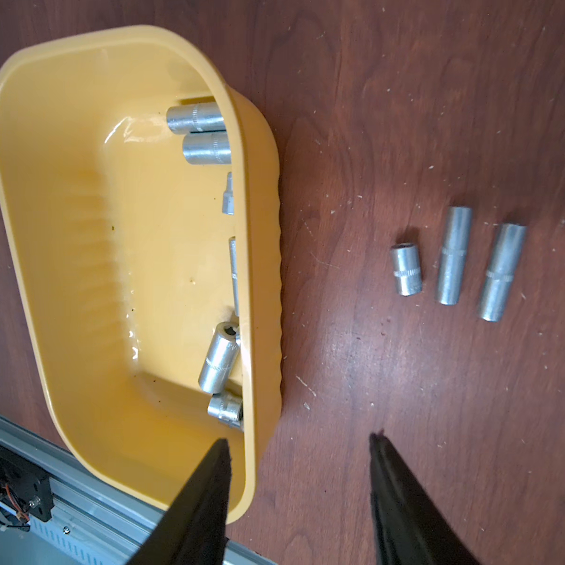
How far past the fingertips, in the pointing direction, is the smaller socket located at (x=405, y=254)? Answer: About 8.8 cm.
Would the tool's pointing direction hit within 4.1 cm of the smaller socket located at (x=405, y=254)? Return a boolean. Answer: False
